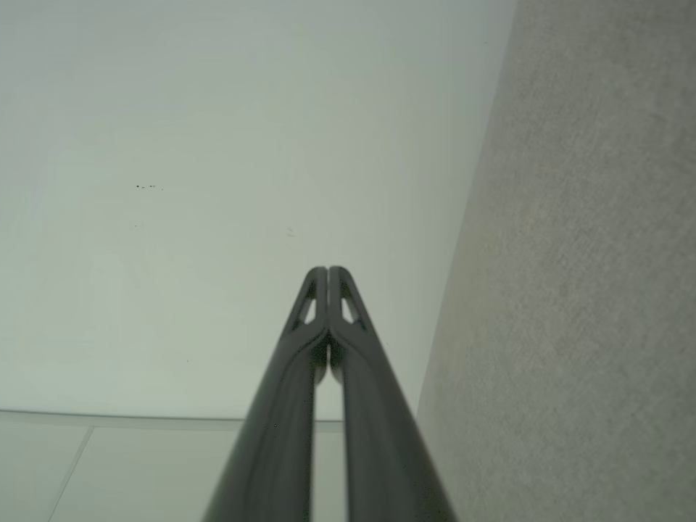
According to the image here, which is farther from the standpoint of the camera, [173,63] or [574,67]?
[173,63]

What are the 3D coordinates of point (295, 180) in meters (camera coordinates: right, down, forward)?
(-0.090, -0.138, 0.596)

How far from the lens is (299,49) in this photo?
483 mm

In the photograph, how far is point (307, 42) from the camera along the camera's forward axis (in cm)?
47.8

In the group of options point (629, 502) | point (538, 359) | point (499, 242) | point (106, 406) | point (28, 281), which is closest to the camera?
point (629, 502)

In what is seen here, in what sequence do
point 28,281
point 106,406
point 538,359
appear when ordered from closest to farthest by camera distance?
point 538,359
point 28,281
point 106,406

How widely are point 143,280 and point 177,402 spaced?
1.470 ft

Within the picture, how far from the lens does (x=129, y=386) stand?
93.4cm

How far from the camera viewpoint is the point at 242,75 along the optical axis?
0.501 metres

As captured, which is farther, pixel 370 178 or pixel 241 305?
pixel 241 305

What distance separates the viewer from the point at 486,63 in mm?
491

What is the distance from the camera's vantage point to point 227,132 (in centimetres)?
55.0

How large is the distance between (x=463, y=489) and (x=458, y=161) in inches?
17.74

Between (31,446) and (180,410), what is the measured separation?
14.03 inches

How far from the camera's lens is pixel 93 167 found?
0.580 meters

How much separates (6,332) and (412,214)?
1034 mm

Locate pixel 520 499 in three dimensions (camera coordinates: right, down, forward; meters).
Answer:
(0.131, 0.182, 0.273)

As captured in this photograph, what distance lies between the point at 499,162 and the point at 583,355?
0.575 ft

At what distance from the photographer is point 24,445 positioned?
794mm

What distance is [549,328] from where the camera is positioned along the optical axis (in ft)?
0.784

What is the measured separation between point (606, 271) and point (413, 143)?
0.415m

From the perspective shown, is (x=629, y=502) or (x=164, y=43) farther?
(x=164, y=43)

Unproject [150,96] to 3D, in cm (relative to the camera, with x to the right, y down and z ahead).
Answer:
(-30.3, -25.4, 51.5)
